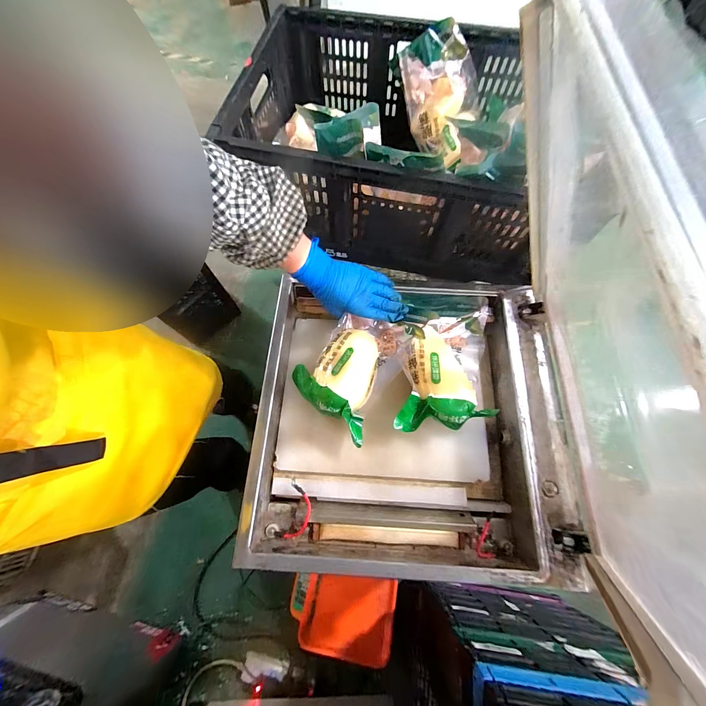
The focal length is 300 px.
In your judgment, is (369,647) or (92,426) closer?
(92,426)

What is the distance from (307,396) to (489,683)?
47.2cm

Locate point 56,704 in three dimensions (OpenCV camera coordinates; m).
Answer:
(-0.516, 0.613, 0.519)

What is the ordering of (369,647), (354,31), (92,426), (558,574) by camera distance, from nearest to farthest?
(558,574), (92,426), (354,31), (369,647)

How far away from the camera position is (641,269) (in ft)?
1.060

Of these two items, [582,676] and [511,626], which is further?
[511,626]

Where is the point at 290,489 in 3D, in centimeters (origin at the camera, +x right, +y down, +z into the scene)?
(-9.7, 21.2, 46.2)

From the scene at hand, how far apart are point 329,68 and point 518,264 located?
1.952 ft

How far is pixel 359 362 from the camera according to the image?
469mm

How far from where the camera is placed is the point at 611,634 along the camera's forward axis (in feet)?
2.089

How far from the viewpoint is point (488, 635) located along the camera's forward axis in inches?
21.61

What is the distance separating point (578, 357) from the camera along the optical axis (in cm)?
40.7

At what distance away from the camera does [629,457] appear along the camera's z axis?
0.331m

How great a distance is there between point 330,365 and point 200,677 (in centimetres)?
101.3

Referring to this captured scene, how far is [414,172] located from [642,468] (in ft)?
1.473

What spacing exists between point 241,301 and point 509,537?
119.5cm

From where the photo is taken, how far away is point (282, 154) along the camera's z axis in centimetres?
43.4

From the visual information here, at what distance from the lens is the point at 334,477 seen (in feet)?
1.555

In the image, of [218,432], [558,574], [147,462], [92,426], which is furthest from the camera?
[218,432]

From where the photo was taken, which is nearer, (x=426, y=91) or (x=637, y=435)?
(x=637, y=435)

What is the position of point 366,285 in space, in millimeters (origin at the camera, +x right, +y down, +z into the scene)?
(22, -108, 480)

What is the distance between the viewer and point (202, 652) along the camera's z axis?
32.05 inches

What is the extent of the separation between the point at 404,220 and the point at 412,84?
1.044 ft
